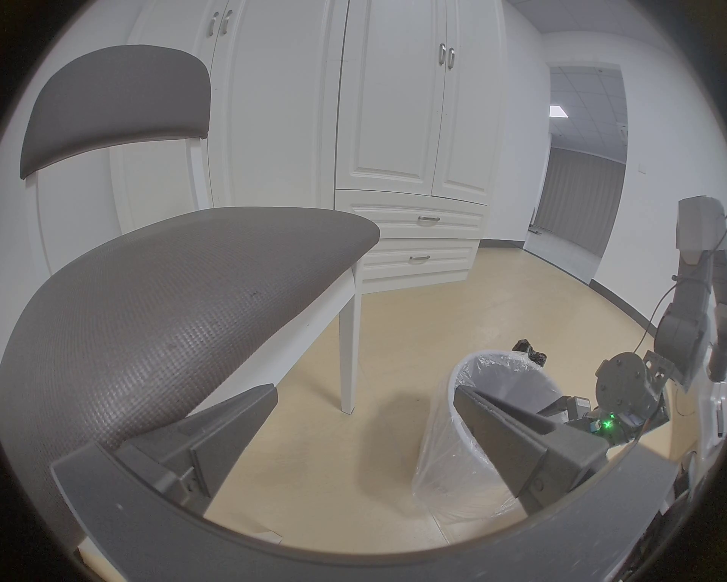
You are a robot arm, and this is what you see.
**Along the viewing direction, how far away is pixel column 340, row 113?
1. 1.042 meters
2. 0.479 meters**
2

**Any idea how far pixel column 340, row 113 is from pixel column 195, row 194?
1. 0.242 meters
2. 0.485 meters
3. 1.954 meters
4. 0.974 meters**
2

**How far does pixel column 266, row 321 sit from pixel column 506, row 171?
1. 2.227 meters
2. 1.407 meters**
1

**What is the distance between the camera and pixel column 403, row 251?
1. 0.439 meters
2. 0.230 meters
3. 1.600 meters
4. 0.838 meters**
4

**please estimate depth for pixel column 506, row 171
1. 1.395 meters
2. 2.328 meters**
1

